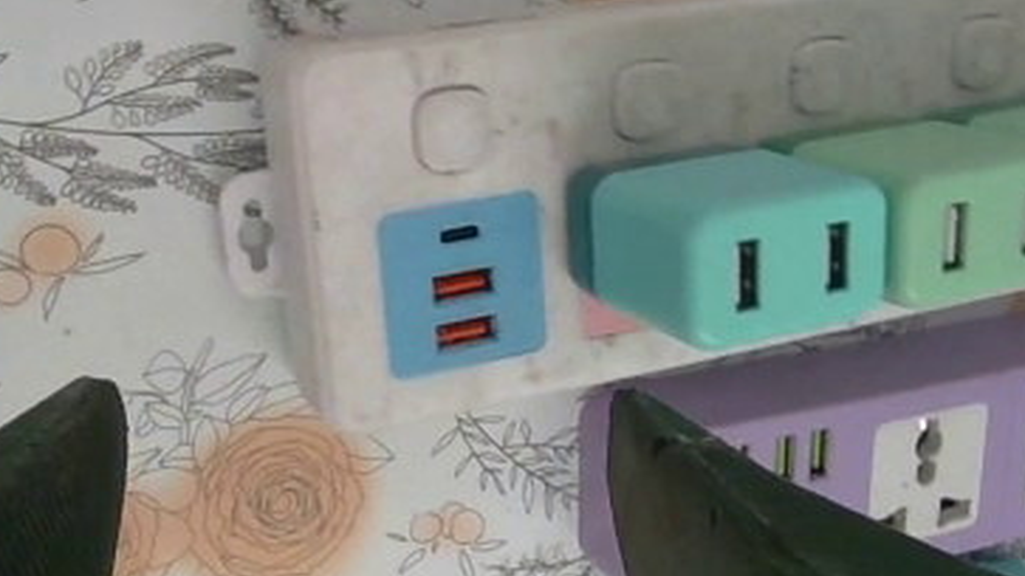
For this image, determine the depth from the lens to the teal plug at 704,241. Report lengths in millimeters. 180 millimeters.
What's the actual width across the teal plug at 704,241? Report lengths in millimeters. 53 millimeters.
